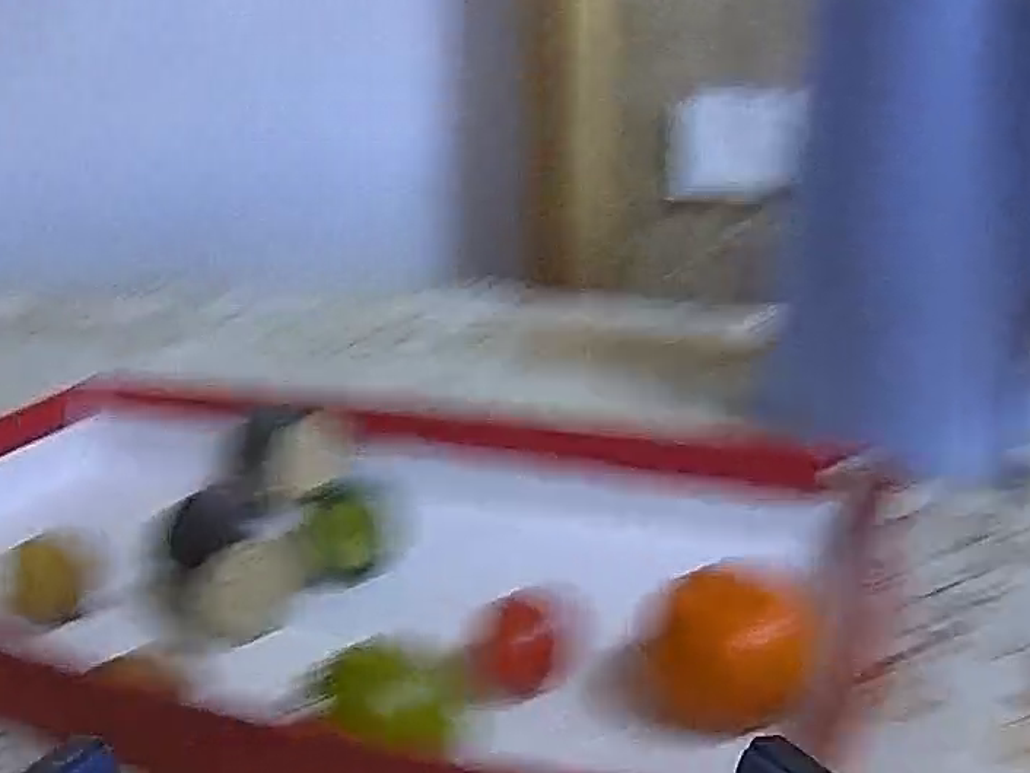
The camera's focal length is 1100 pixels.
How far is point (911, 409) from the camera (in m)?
0.413
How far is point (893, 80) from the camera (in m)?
0.384
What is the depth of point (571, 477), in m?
0.379
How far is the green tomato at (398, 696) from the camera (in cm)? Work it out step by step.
True size: about 3.3 cm
Edges: (318, 672), (462, 716)
Size in the image = sqrt((462 - 318)^2 + (716 - 672)^2) = 151 px
Depth = focal length * true size / size in the image = 1100 * 3.3 / 151 = 24.0 cm
